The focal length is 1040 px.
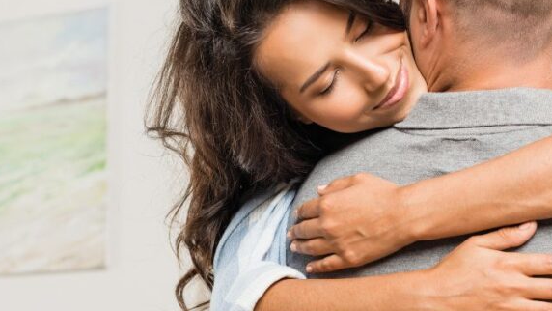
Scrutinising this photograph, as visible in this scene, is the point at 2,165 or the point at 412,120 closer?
the point at 412,120

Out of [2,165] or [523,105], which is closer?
[523,105]

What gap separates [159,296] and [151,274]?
7 cm

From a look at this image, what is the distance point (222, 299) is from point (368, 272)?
158 mm

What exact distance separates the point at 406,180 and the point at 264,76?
10.2 inches

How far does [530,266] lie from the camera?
0.97m

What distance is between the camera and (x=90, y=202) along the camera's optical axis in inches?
134

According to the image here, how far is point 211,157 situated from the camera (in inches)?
50.8

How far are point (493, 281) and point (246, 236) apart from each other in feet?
1.08

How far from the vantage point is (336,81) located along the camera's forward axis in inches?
47.7

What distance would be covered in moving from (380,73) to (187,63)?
264mm

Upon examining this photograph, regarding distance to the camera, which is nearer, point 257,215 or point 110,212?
point 257,215

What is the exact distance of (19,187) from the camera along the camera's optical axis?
365 centimetres

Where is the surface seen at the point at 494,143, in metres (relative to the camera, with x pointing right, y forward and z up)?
(0.22, 1.02, 0.01)

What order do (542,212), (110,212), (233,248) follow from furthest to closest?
(110,212) > (233,248) > (542,212)

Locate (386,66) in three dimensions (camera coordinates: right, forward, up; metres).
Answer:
(0.13, 1.20, 0.10)

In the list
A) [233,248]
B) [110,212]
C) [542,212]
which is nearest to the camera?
[542,212]

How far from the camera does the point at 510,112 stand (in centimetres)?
102

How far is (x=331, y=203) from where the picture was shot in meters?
1.07

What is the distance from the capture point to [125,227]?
3318mm

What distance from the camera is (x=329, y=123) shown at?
1.24 meters

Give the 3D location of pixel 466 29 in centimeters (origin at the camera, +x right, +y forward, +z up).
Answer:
(20, 107, 13)

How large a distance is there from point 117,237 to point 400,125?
2.37 m
